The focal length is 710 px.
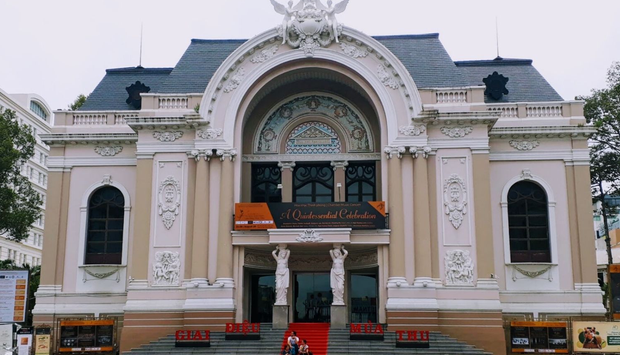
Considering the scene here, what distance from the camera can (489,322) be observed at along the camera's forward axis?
28963 millimetres

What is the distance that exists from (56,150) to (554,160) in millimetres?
23528

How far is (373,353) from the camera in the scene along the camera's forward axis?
2644 cm

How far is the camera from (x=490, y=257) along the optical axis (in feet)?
98.5

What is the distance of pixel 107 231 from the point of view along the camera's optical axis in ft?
109

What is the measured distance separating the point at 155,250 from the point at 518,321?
15.5 metres

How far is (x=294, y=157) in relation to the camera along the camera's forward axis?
112ft

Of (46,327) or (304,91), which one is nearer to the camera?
(46,327)

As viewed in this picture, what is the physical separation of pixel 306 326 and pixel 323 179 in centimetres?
760

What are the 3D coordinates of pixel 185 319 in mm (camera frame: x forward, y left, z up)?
(29592, 5235, -5976)

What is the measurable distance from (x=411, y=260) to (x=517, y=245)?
560cm

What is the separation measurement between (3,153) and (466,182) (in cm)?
2597

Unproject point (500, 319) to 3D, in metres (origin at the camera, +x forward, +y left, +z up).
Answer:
(29.02, -7.78, -5.82)

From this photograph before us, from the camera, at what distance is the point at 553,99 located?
3489cm

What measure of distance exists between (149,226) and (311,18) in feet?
39.0

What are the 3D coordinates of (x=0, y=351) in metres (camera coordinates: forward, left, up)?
(29.10, 12.85, -7.25)

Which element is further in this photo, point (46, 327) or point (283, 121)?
point (283, 121)

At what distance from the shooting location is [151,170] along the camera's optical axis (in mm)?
31881

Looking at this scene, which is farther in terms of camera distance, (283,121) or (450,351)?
(283,121)

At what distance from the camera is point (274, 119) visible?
34722 millimetres

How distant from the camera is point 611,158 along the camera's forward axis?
43730 millimetres
